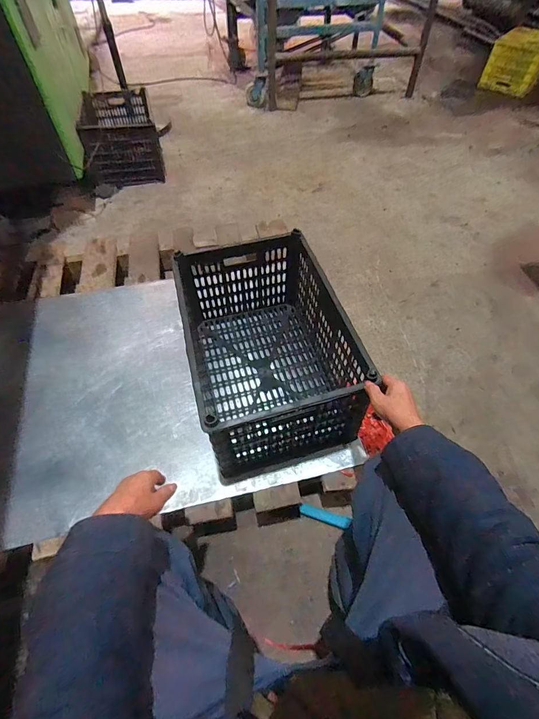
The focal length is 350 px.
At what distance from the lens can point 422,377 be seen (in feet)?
3.754

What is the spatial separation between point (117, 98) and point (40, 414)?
74.95 inches

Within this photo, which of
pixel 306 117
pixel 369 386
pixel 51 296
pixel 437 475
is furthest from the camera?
pixel 306 117

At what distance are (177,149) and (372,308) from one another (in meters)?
1.565

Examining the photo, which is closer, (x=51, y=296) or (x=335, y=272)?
(x=51, y=296)

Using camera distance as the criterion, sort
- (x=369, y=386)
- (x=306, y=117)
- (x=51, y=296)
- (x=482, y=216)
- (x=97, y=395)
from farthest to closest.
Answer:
1. (x=306, y=117)
2. (x=482, y=216)
3. (x=51, y=296)
4. (x=97, y=395)
5. (x=369, y=386)

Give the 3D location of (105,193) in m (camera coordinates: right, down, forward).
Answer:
(-0.815, -0.828, 1.761)

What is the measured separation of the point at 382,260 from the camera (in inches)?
58.98

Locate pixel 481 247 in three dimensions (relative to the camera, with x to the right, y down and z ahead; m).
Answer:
(0.976, -0.519, 1.612)

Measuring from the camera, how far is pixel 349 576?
69.8 centimetres

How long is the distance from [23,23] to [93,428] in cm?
144.2

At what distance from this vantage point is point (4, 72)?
1368 millimetres

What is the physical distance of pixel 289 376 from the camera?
0.969 meters

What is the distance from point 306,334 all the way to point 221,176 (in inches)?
49.80

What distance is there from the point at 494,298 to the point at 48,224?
1934 millimetres

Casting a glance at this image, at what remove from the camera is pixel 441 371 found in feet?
3.829

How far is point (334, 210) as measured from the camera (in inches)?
67.46

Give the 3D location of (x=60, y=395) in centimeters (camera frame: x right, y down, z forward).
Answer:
(-54.6, 9.3, 93.5)

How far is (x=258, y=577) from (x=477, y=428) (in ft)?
2.458

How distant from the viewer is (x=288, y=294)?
1.062m

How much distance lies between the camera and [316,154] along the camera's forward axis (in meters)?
1.966

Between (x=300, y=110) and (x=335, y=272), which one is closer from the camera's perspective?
(x=335, y=272)

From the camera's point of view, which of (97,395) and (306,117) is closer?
(97,395)
